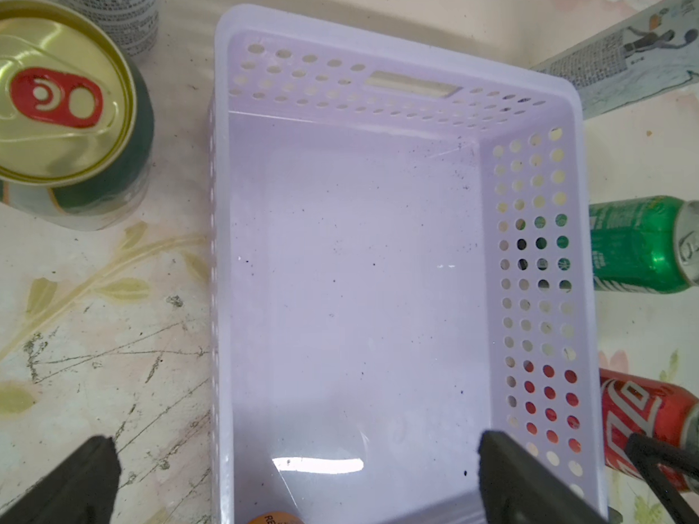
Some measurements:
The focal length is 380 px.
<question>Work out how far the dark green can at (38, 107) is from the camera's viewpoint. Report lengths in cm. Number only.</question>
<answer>10.1</answer>
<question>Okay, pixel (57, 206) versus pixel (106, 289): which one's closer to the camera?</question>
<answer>pixel (57, 206)</answer>
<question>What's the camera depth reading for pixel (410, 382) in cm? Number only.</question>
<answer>30.9</answer>
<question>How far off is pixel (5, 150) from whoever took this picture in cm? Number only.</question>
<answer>9.8</answer>
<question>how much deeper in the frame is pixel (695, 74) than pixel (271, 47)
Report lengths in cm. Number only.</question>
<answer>9.3</answer>
